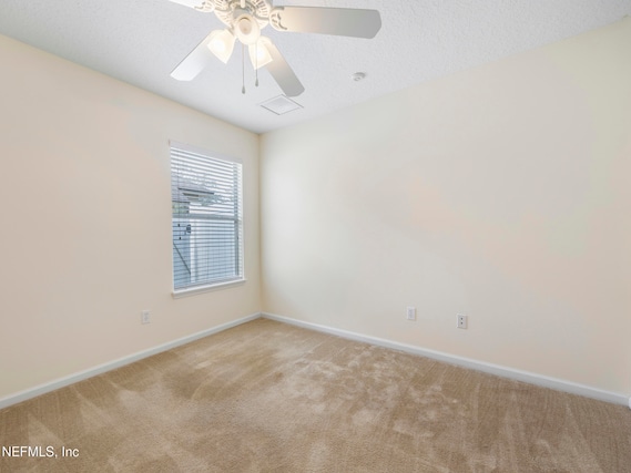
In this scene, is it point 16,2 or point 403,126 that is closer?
point 16,2

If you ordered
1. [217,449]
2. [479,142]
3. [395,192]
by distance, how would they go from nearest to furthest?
[217,449], [479,142], [395,192]

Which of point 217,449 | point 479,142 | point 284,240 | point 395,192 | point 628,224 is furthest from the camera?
point 284,240

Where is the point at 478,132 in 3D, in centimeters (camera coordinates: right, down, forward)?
(137, -88, 238)

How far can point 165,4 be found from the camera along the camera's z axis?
1.68 meters

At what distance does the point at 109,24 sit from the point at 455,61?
2538 millimetres

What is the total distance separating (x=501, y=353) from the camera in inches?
91.2

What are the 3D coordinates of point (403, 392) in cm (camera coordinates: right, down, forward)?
(65, 117, 210)

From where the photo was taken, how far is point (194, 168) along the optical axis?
3148 mm

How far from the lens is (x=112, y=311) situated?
248 centimetres

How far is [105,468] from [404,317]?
2.42 metres

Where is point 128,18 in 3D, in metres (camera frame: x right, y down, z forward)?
(-1.20, -1.39, 1.77)

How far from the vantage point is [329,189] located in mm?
3244

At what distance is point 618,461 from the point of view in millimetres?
1464

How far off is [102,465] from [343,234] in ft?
8.37

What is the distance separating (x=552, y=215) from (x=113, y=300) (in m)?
3.67

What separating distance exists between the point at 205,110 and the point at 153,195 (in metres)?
1.13

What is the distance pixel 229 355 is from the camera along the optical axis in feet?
8.99

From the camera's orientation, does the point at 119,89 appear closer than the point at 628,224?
No

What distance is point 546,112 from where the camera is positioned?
2.11 metres

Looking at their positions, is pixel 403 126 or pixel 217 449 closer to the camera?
pixel 217 449

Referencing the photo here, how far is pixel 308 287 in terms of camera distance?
3.48 m

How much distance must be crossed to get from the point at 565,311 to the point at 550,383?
561mm
